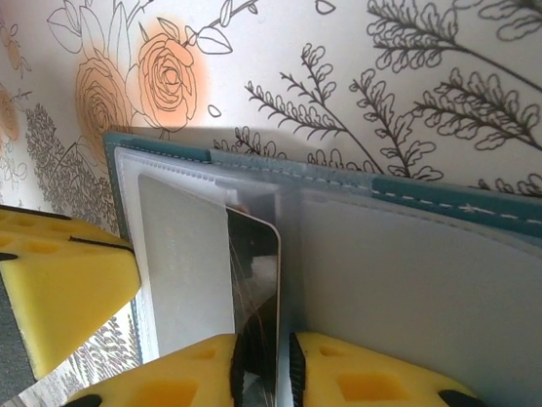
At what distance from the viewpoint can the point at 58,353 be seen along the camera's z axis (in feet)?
0.35

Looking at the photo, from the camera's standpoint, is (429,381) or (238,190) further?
(238,190)

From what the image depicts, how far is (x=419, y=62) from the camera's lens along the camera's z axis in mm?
62

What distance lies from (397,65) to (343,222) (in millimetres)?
30

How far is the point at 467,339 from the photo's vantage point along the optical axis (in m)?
0.07

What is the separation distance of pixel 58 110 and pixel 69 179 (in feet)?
0.10

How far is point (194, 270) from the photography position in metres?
0.11

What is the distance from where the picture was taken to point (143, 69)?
11.0 cm

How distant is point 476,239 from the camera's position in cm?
6.0

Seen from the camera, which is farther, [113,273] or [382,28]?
[113,273]

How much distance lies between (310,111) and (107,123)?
0.09 m

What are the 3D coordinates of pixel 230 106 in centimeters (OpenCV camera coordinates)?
(-1.0, -2.3, 9.1)

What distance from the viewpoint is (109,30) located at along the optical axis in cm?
11.5

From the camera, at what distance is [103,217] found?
156 millimetres

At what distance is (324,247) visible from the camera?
3.12 inches

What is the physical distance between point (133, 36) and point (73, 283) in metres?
0.07

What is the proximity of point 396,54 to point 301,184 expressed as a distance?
0.03 meters

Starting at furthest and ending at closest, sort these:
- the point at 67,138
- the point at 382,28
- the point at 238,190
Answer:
the point at 67,138 > the point at 238,190 > the point at 382,28

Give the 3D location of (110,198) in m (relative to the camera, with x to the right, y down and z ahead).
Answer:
(-0.063, -0.002, 0.147)

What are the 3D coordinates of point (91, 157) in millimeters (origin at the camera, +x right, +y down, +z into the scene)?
(-71, -18, 148)

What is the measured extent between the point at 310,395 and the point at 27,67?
0.580 feet

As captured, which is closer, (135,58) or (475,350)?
(475,350)

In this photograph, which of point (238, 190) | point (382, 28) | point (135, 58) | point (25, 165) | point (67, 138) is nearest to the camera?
point (382, 28)
